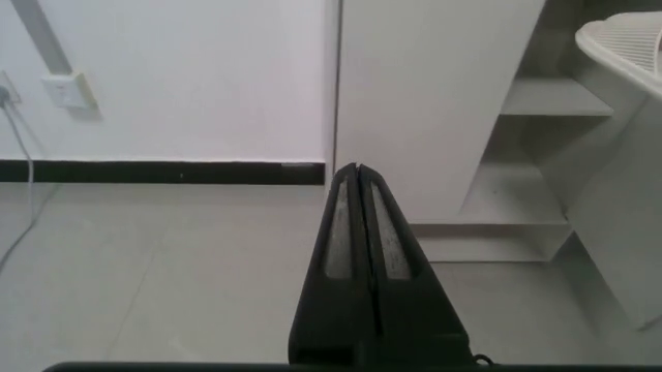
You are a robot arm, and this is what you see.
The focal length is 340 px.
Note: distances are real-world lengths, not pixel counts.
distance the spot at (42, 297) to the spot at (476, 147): 30 inches.
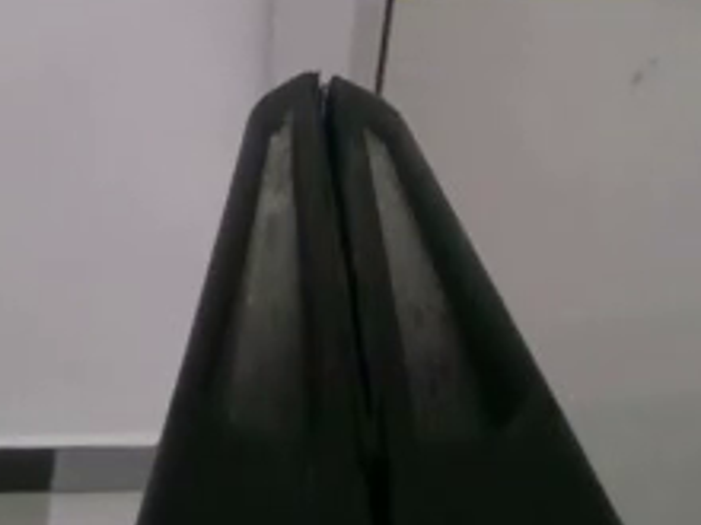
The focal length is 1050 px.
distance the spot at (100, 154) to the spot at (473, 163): 14 inches.
